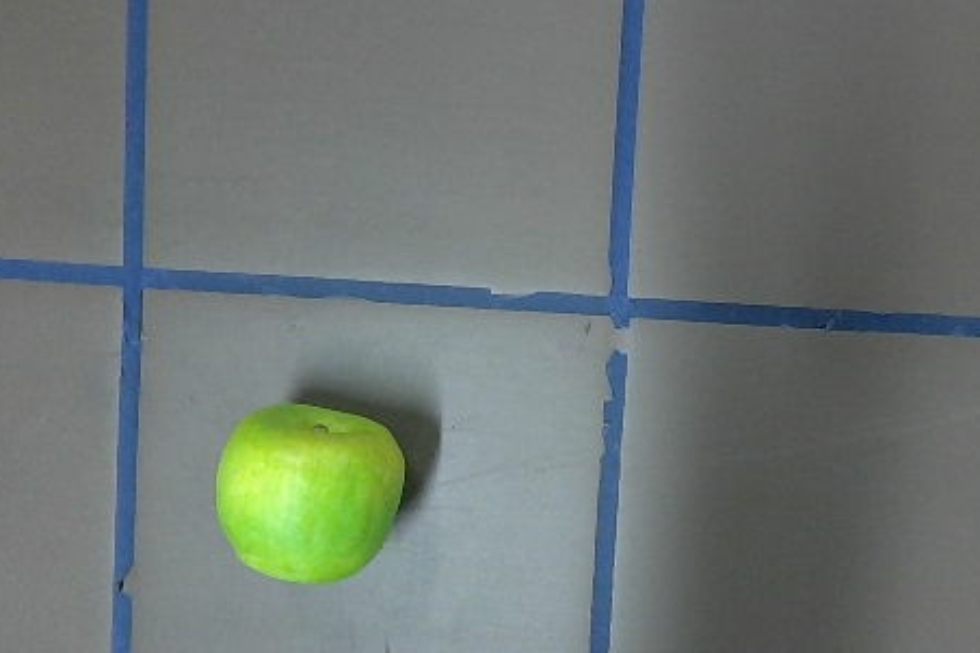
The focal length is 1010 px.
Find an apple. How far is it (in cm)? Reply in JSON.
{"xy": [310, 476], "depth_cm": 43.4}
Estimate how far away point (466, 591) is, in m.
0.502
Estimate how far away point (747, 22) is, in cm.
46.5
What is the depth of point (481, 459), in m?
0.494
